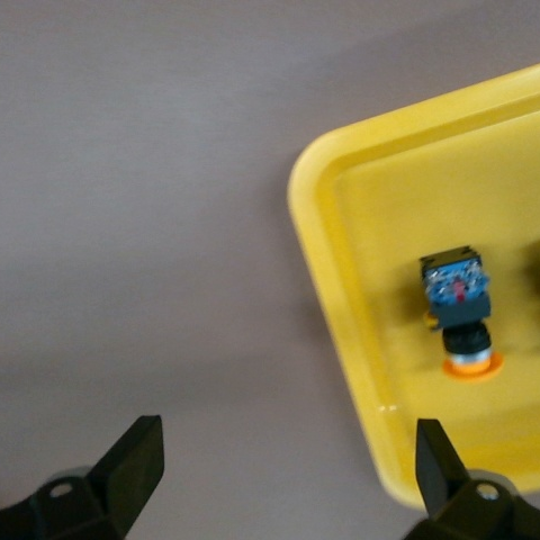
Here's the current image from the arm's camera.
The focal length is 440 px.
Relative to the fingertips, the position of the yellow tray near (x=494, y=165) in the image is higher.
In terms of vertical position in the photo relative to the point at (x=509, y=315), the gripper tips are further down.
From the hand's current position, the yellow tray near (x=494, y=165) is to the right.
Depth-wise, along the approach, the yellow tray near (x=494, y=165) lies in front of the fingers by 10.6 centimeters.
